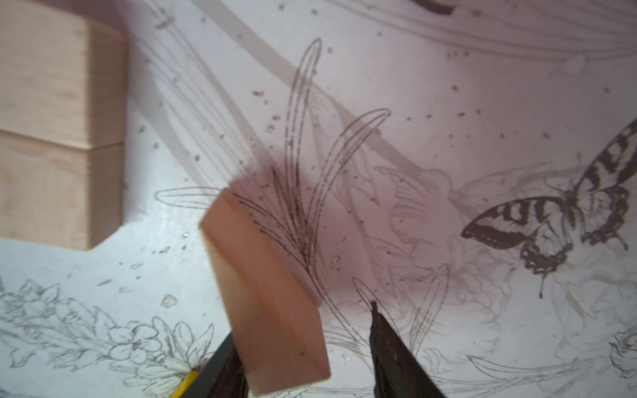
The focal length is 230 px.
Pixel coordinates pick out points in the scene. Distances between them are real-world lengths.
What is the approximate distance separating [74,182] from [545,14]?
5.95 inches

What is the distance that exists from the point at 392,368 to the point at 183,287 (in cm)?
8.2

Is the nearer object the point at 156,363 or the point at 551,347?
the point at 156,363

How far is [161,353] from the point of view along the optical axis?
10.2cm

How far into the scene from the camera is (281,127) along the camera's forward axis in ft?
0.25

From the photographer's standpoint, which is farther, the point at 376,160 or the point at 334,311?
the point at 334,311

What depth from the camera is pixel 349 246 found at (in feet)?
0.32

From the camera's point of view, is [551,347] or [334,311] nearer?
[334,311]

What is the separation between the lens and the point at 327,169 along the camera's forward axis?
8.4 centimetres

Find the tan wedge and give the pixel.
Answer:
(270, 298)

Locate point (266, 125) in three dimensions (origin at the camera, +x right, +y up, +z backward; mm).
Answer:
(-17, 23, -76)

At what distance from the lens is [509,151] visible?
92 mm

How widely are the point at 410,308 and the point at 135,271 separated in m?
0.12

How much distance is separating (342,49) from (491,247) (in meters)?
0.10

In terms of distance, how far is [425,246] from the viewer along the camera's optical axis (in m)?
0.10

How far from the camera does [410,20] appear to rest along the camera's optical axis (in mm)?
72

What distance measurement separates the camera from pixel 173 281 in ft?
0.30

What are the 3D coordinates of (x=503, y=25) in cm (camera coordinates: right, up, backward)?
(6.1, 5.3, -7.6)
